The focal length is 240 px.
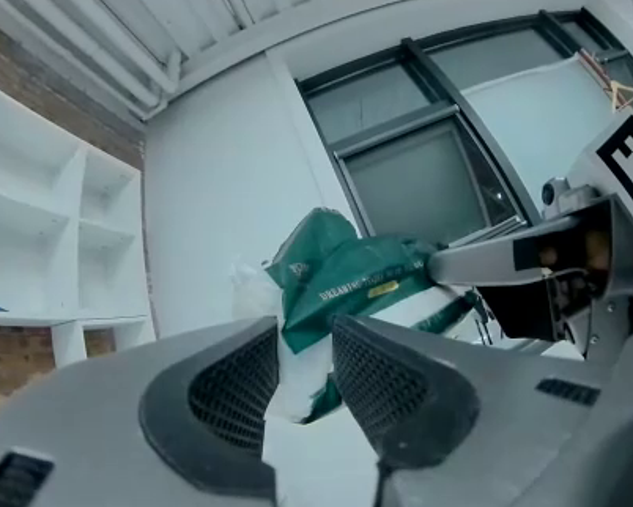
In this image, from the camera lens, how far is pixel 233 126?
1.188 metres

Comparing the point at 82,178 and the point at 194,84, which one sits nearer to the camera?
the point at 82,178

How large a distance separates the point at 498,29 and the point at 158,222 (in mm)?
3003

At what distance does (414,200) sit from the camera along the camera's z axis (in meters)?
1.310

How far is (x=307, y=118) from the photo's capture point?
1.072 meters

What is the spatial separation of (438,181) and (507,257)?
137.7 centimetres

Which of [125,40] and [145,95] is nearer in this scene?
[125,40]

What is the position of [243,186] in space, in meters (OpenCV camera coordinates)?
(-0.374, -0.334, 1.133)

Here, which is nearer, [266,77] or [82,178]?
[82,178]

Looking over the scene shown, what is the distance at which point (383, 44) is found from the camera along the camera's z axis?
4.262ft

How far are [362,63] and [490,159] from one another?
3.731 ft

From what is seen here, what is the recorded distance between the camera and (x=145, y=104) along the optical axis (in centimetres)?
105.7

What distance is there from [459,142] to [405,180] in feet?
1.445

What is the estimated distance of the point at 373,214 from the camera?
4.400 ft

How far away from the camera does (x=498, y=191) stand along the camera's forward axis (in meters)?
1.127

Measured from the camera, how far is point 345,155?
1.296 m

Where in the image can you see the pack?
(345,274)

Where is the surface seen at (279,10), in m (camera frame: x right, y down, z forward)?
(-0.234, -1.608, 1.054)
